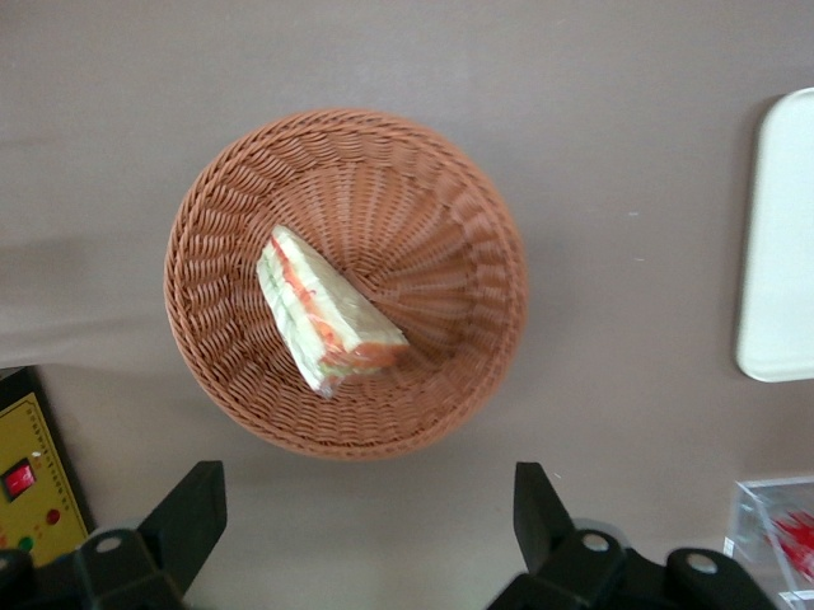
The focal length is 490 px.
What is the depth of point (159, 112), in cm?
40.6
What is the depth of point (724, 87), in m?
0.411
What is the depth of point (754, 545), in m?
0.531
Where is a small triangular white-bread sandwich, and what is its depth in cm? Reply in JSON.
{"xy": [337, 337], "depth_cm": 33.8}
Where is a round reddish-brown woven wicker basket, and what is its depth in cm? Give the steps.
Pixel: (377, 191)
Edges: (218, 156), (472, 410)
Size in pixels = √((472 - 218)² + (410 - 156)²) = 359 px
True size ≈ 29.0 cm
Distance = focal length · true size / size in pixels = 490 · 29.0 / 359 = 39.6 cm
